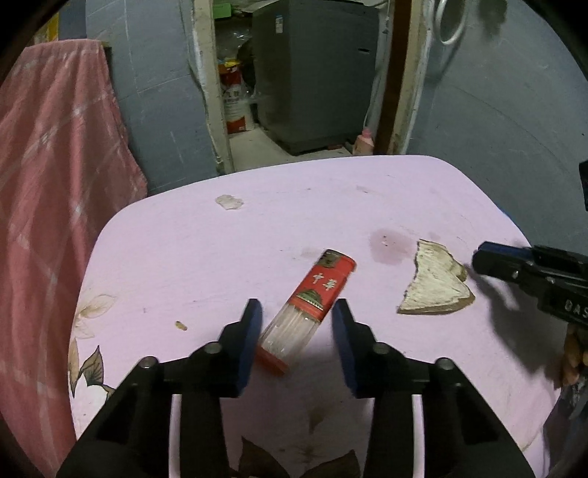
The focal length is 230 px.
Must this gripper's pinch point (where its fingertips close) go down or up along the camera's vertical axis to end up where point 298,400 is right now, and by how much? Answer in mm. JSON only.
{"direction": "down", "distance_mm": 41}

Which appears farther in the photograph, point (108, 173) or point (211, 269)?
point (108, 173)

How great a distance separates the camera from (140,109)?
14.80 inches

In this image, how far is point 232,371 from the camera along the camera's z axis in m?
0.07

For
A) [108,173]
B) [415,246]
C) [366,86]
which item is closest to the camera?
[415,246]

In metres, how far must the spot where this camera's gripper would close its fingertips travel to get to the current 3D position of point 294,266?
0.03

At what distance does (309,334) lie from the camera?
115 millimetres

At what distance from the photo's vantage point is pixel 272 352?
106 mm

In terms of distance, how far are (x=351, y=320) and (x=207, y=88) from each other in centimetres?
59.7

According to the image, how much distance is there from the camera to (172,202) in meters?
0.18

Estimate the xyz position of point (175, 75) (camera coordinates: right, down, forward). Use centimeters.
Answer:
(-28.5, -40.8, 35.9)

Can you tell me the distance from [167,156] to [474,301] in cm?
68.1

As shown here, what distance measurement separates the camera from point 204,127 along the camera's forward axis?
50.3 centimetres

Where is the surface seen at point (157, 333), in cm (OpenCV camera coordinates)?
(-8.3, 5.1, 11.0)

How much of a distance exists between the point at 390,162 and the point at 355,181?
67 millimetres

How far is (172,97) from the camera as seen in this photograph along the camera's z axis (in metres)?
0.40

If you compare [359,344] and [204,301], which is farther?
[204,301]

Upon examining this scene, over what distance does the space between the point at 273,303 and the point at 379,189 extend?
0.14 meters

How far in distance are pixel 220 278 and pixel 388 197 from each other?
0.16 metres

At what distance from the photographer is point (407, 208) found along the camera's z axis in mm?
181

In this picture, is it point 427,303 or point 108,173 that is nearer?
point 427,303

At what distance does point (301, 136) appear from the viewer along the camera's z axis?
3.431 ft

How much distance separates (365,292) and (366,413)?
73 millimetres

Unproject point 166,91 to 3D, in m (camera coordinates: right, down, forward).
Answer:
(-0.311, -0.377, 0.379)

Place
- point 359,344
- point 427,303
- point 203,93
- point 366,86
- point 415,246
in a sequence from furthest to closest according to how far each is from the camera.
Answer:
point 366,86 → point 203,93 → point 415,246 → point 427,303 → point 359,344

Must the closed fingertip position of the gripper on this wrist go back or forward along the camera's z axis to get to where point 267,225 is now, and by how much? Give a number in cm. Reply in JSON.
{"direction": "forward", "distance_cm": 3.5}

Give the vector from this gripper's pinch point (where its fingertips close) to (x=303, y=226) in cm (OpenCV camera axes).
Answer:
(0.6, -5.1, 3.5)
